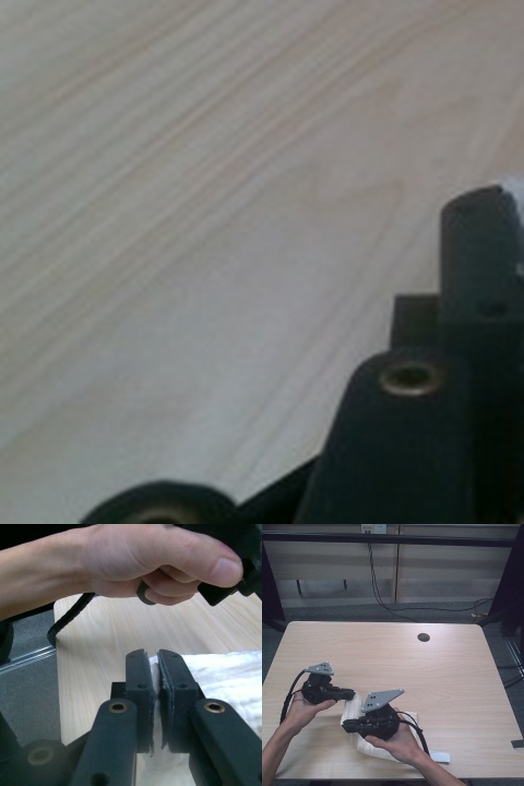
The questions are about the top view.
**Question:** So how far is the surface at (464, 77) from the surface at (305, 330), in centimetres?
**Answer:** 9.9 cm

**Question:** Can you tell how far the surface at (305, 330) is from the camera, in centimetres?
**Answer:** 19.2 cm

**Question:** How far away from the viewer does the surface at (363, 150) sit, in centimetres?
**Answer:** 21.9 cm

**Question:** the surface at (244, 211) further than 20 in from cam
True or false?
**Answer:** false

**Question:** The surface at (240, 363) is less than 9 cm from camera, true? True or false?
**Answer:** false

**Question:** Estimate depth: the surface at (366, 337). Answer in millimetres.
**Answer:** 191 mm

